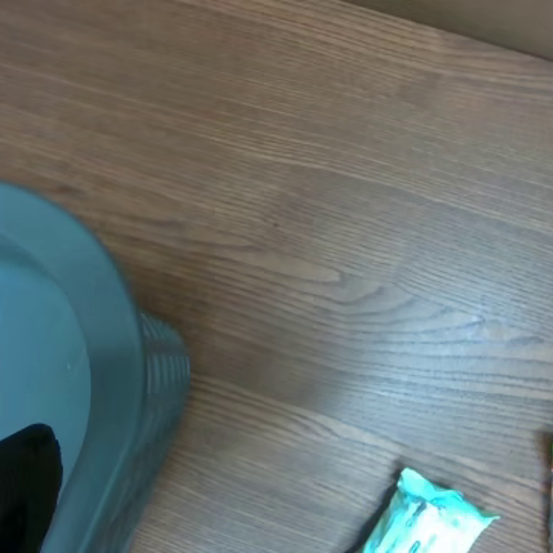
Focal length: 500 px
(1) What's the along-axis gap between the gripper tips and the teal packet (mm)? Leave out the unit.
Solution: 192
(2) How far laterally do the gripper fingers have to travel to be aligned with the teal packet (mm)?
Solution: right by 89
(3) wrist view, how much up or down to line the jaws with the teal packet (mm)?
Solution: down by 267
